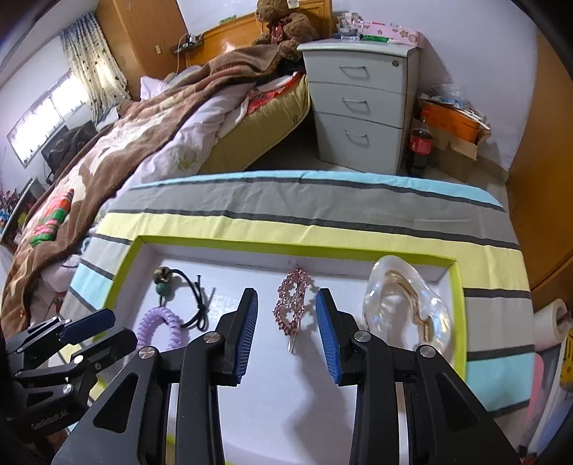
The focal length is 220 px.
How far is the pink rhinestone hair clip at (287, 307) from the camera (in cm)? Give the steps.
Physical span ~ 2.0 cm
Edges: (276, 305), (305, 312)
Span in the image = sqrt((305 - 276)**2 + (312 - 305)**2) = 30 px
Distance from the camera = focal length * physical span / span in the image = 220 * 2.0 / 30 = 14.7 cm
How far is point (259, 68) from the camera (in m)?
0.709
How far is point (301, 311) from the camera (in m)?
0.142
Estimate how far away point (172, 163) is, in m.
0.481
